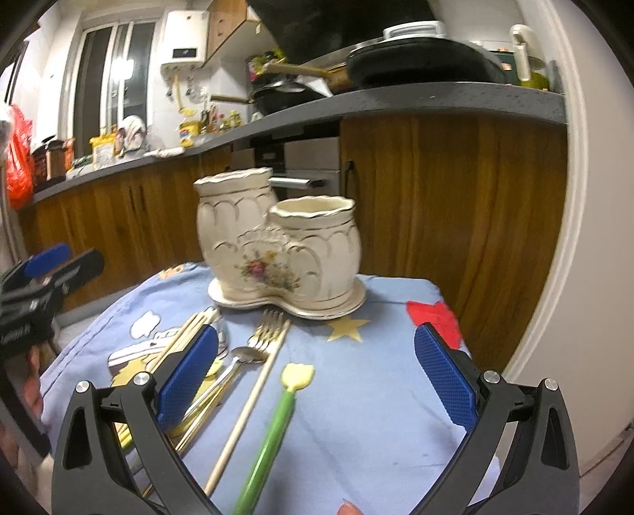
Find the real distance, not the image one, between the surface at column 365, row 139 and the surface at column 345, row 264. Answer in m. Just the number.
0.319
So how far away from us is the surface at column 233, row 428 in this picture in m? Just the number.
0.138
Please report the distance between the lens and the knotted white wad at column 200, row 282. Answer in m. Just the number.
no knotted white wad in view
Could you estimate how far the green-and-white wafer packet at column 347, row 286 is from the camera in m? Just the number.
not in view
